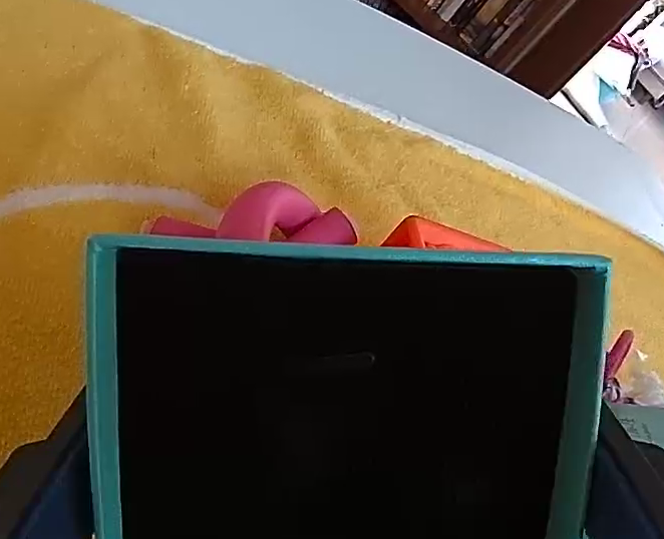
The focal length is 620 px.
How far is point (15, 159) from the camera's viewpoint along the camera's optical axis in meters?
0.188

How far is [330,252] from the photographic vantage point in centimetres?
9.8

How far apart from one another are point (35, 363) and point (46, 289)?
0.082 feet

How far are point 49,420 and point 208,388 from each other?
0.078 m

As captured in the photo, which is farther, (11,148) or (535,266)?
(11,148)

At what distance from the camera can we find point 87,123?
0.215 metres

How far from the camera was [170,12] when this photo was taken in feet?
0.956

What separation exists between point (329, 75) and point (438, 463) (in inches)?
10.95

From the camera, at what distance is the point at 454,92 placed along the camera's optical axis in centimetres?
42.2

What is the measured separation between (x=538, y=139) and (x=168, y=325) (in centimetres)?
42.0

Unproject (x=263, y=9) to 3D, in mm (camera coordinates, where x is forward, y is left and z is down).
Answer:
(345, 42, -155)

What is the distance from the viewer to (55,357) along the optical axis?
16.0 cm

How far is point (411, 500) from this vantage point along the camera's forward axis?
3.87 inches

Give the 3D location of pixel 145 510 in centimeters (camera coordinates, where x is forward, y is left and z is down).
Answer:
(9.5, 3.1, 4.1)

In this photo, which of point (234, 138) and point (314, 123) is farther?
point (314, 123)

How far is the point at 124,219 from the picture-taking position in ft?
0.658

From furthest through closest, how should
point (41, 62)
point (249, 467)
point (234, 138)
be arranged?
point (234, 138)
point (41, 62)
point (249, 467)
